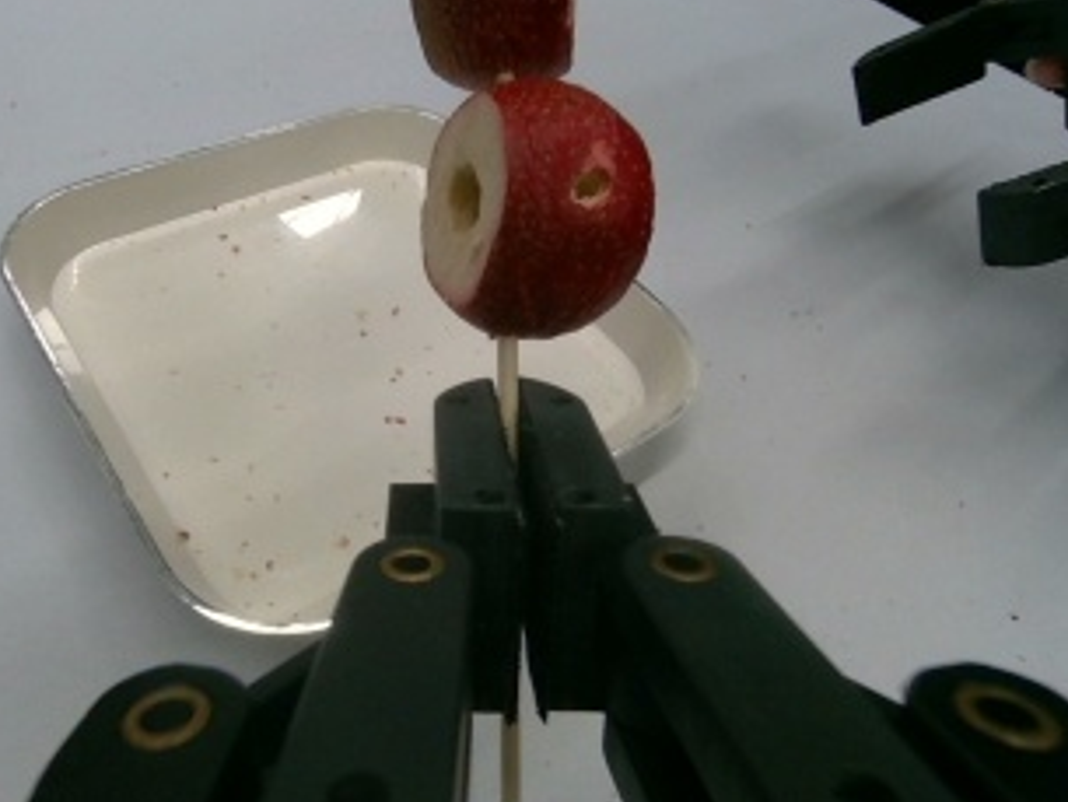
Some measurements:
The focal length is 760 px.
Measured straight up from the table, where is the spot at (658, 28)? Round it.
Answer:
Approximately 0 inches
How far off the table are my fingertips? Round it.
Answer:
Approximately 3 inches
